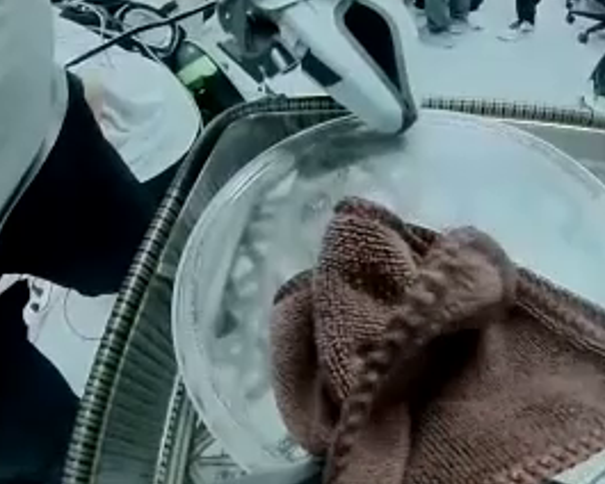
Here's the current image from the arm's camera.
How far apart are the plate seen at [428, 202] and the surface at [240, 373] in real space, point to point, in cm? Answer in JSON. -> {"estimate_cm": 15.4}
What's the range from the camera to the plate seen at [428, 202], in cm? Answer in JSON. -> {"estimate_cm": 21.6}
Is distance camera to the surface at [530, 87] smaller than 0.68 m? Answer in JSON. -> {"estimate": false}
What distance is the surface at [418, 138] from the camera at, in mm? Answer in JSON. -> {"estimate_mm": 232}
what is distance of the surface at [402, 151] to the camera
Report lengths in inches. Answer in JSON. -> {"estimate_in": 9.2}
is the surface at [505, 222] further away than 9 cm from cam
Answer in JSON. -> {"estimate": true}
